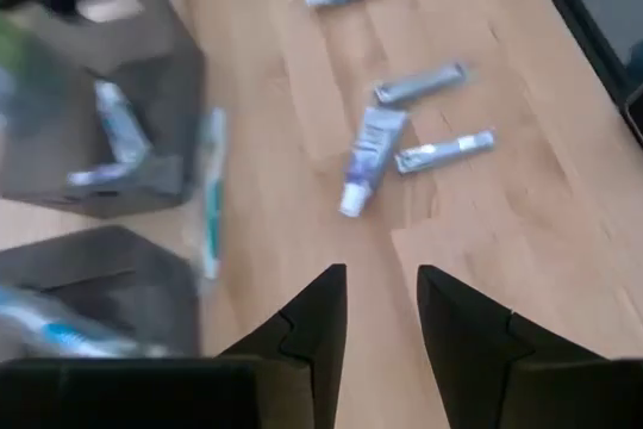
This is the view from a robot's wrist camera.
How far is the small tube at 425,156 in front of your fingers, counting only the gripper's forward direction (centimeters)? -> 20.4 centimeters
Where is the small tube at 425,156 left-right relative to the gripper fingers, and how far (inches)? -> right 1.9 inches
